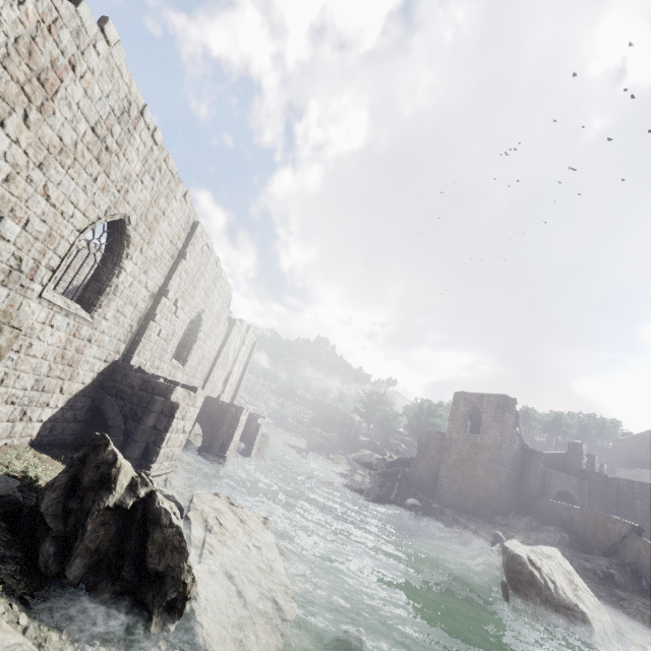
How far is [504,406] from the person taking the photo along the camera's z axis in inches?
1238

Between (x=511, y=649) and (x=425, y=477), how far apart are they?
80.3 feet

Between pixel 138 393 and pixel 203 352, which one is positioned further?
pixel 203 352

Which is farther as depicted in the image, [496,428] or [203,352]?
[496,428]

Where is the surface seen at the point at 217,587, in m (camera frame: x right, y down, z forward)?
(-2.54, 6.13, 7.62)

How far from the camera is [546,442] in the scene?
62.6 m

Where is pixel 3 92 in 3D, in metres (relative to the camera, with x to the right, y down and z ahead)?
(-5.88, -4.27, 5.95)

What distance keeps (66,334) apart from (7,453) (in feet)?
10.5

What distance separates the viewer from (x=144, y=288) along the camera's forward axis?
1212cm

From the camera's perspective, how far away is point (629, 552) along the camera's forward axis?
20.0 m

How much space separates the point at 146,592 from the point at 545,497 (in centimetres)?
3613

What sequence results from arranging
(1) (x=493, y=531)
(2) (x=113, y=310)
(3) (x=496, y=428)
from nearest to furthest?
(2) (x=113, y=310) → (1) (x=493, y=531) → (3) (x=496, y=428)

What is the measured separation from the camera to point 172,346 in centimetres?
1572

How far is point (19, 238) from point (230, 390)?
78.0 feet

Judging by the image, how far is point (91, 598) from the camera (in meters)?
5.75

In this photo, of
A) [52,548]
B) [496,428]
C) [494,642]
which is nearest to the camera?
[52,548]

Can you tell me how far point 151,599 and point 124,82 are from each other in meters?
11.7

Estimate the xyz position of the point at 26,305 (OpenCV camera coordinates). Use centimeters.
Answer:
(-720, -48, 785)

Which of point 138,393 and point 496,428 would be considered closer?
point 138,393

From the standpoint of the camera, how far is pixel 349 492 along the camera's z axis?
30797 mm

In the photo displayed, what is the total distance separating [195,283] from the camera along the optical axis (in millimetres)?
16031

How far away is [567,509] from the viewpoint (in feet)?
84.0

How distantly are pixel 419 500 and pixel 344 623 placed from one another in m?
25.9
